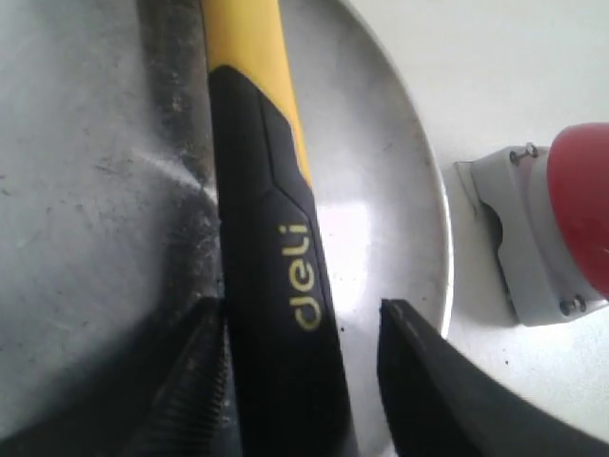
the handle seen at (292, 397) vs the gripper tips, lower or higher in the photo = Lower.
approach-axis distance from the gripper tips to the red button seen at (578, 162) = 4.0 inches.
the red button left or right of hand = Right.
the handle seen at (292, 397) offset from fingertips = 0.2 inches left, 0.2 inches down and 0.7 inches back.
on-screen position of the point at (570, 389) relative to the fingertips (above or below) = Below.
